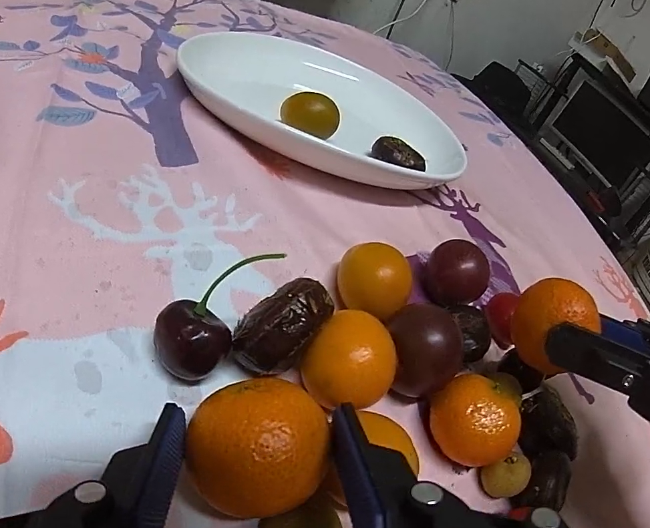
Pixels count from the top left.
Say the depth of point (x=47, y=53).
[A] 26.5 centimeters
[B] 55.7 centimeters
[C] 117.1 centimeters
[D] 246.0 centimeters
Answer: A
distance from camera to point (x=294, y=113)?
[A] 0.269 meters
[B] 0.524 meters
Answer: A
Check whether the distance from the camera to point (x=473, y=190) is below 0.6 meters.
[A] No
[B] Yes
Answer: B
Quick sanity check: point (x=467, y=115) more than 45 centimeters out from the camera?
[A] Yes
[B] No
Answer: A
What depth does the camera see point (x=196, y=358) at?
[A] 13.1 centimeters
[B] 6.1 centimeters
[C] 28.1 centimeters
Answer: A
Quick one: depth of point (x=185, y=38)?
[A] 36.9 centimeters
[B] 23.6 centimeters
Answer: A
